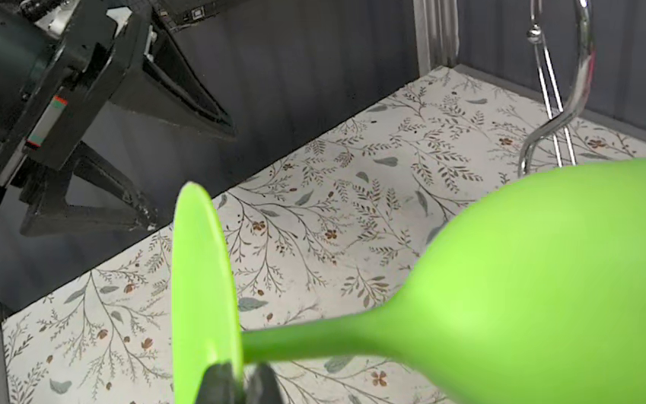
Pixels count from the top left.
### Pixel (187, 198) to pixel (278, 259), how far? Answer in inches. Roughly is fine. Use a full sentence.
The distance of pixel (187, 198) from pixel (278, 259) is about 19 inches.

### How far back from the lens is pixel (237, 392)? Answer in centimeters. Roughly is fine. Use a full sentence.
The z-distance from the camera to pixel (237, 392) is 9 centimeters.

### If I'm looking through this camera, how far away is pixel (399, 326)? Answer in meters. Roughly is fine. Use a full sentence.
Pixel (399, 326) appears at a camera distance of 0.12 meters.

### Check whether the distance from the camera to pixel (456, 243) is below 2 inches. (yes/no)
No.

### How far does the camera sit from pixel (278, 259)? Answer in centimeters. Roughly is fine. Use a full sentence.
The camera sees pixel (278, 259) at a depth of 59 centimeters.

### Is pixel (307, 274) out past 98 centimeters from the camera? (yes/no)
No.

